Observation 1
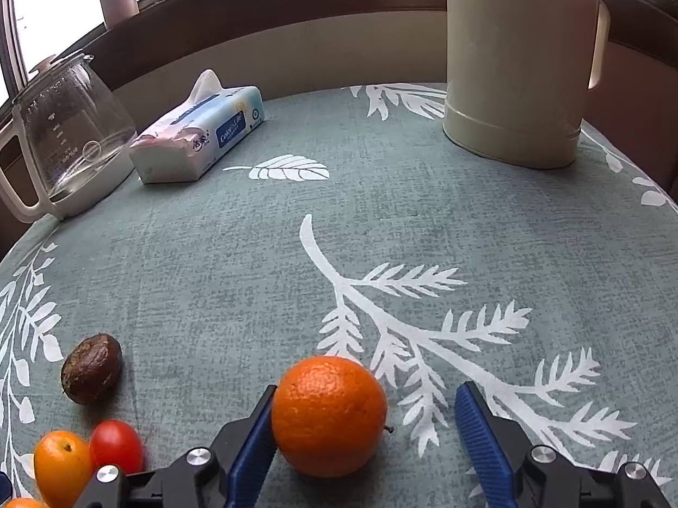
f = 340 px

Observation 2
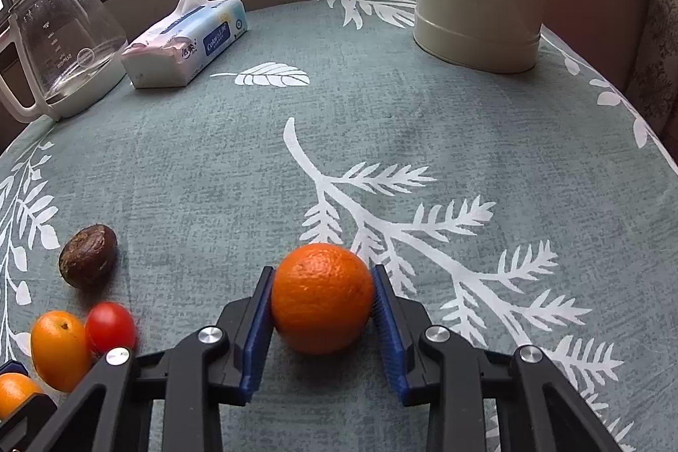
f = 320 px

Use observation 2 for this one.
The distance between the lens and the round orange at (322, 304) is nine centimetres.
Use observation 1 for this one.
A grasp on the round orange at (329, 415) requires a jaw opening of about three centimetres.
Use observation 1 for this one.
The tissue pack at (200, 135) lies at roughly twenty-four centimetres from the camera.
